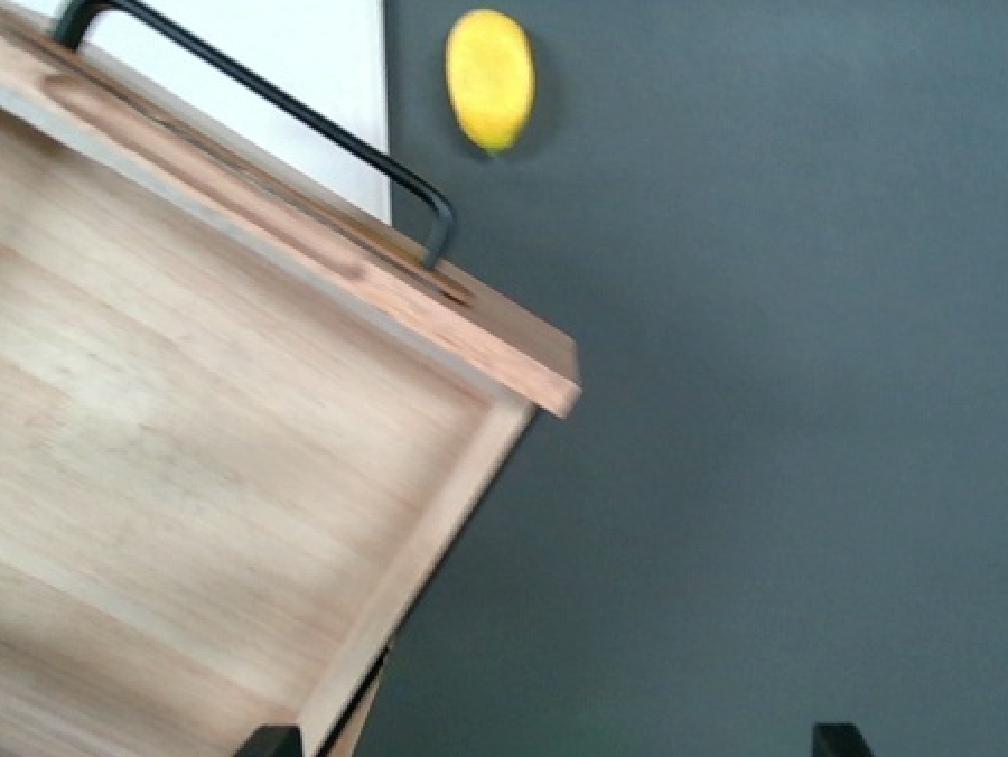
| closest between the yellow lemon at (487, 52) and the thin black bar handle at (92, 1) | thin black bar handle |
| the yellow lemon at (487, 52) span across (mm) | 56 |
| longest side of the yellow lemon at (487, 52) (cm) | 8.7 |
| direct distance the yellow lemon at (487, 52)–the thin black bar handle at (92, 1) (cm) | 25.1 |
